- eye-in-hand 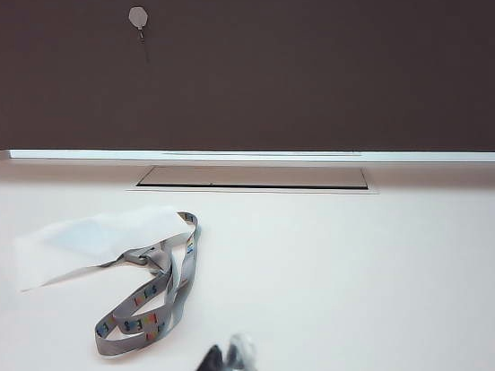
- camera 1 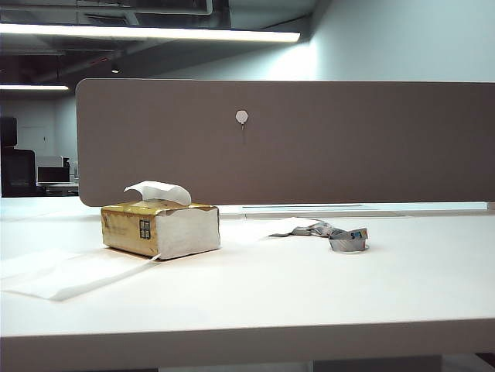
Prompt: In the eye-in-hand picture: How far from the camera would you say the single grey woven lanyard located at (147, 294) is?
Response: around 38.9 cm

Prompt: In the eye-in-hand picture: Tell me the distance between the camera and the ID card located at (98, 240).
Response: around 49.8 cm

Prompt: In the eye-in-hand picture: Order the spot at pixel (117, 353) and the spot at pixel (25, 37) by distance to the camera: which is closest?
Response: the spot at pixel (117, 353)

